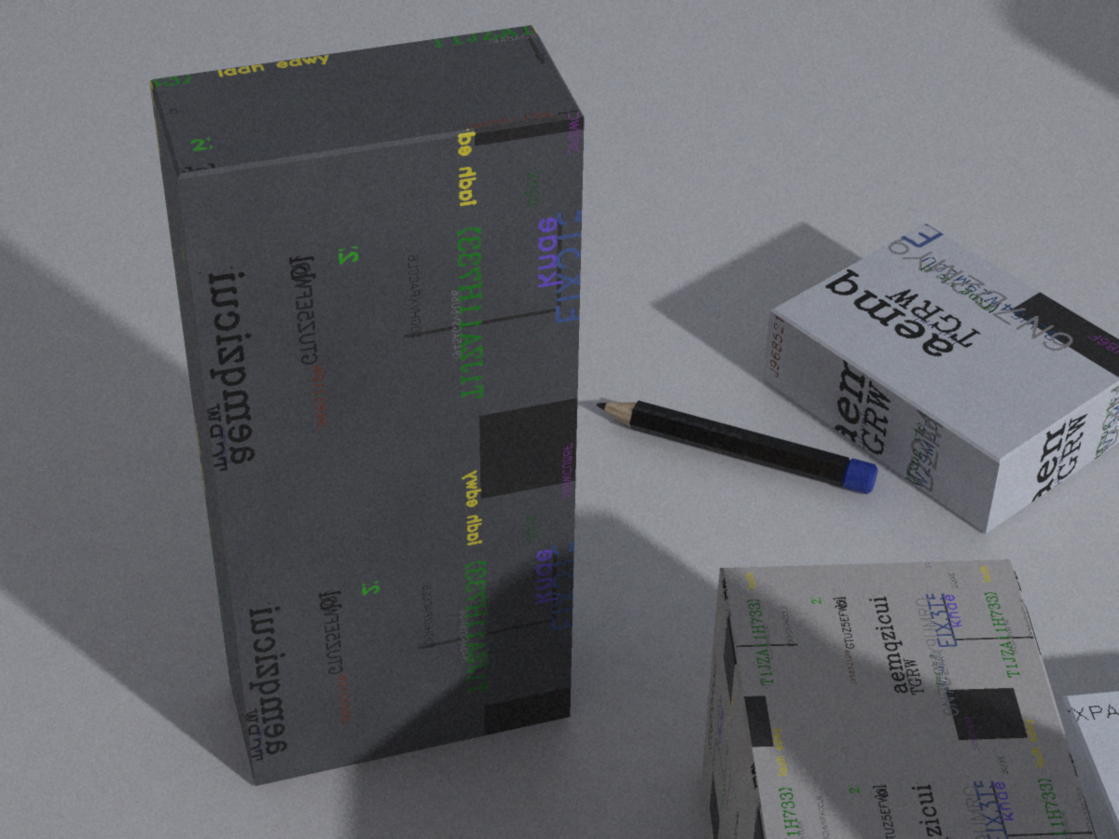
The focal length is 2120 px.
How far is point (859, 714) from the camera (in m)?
0.454
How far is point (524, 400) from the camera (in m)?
0.472
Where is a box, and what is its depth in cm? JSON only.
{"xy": [383, 386], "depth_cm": 45.8}
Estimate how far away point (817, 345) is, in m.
0.623
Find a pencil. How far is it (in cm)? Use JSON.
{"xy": [746, 445], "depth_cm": 61.8}
